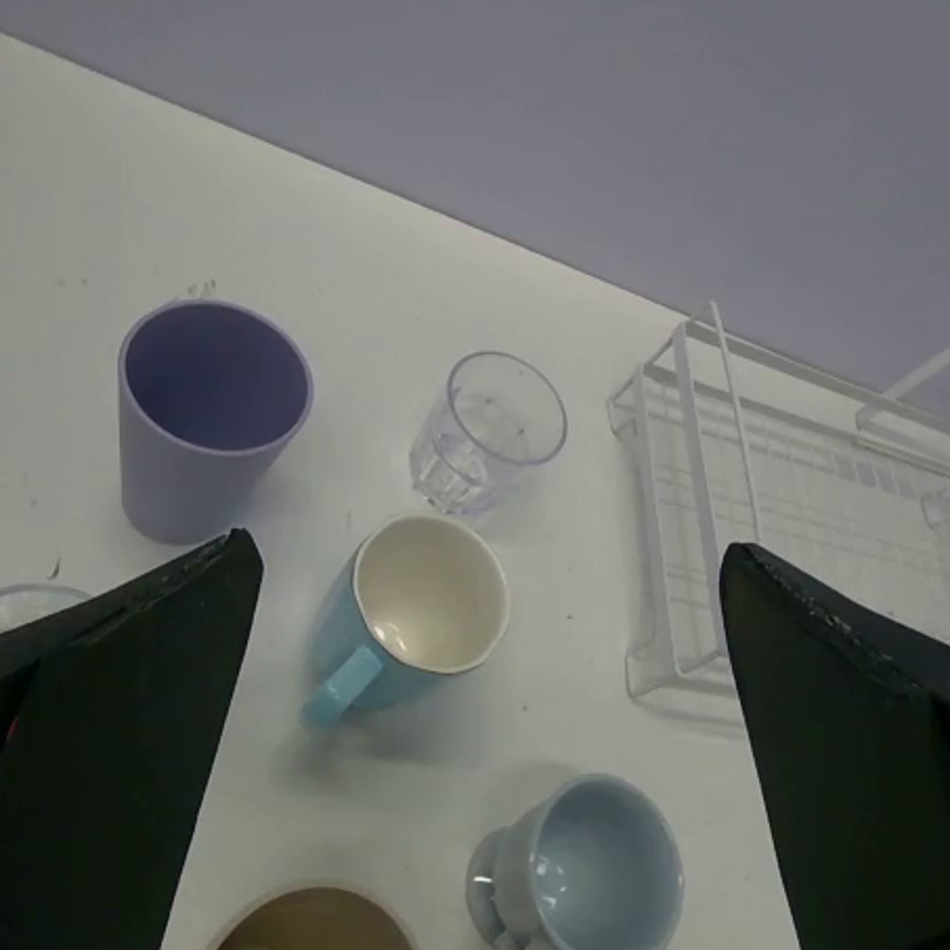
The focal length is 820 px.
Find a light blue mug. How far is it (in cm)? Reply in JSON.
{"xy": [418, 602], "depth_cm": 44.3}
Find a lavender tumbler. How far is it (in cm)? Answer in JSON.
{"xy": [217, 382], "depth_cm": 43.8}
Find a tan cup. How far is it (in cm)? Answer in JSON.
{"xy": [315, 921], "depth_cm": 31.6}
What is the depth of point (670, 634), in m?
0.530
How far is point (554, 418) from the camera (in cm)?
54.3
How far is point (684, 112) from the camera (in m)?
0.635
